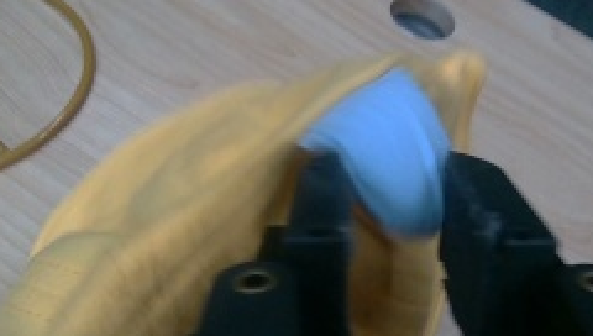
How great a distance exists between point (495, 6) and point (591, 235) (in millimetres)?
203

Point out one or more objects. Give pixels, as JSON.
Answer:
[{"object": "hat", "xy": [179, 201]}]

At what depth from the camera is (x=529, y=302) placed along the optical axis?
74mm

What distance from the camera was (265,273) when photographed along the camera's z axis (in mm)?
73

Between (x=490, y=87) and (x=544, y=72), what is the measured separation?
0.170 ft

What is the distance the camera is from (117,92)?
312 mm

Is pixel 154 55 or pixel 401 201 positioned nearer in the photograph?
pixel 401 201

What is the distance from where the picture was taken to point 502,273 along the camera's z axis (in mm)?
73

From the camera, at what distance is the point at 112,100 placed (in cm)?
30.8

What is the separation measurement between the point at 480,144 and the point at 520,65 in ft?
0.294

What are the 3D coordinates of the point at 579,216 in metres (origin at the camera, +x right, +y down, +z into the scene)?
(0.167, 0.028, 0.303)

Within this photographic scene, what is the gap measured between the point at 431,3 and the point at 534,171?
0.522 ft

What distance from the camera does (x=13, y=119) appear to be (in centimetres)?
29.3

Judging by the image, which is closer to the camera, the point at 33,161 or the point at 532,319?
the point at 532,319

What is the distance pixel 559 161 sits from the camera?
1.068 feet

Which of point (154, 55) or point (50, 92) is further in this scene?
point (154, 55)

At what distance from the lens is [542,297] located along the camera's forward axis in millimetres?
72

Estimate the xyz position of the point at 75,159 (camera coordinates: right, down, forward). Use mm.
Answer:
(-112, -4, 283)
